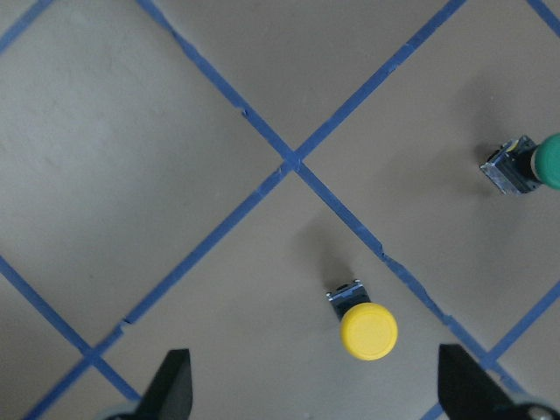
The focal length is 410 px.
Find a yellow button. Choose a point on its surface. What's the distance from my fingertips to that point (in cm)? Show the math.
Where the fingertips would meet: at (311, 356), depth ≈ 16.0 cm
Yellow button: at (368, 325), depth ≈ 27.9 cm
Forward = object depth - fingertip depth = 27.9 - 16.0 = 11.9 cm
Right of the fingertips ≈ 4.8 cm
Down from the fingertips ≈ 2.2 cm
Straight-line distance = √(forward² + right² + down²) = √(11.9² + 4.8² + 2.2²) = 13.0 cm
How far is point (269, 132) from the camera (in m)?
0.344
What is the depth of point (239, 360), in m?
0.350
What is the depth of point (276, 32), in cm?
34.1
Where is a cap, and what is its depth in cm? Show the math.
Pixel: (547, 155)
Edges: (547, 138), (547, 185)
Apparent size = 185 - 138 = 47 px
Physical size ≈ 3.2 cm
Distance from the camera = focal length × physical size / apparent size = 410 × 3.2 / 47 = 27.9 cm
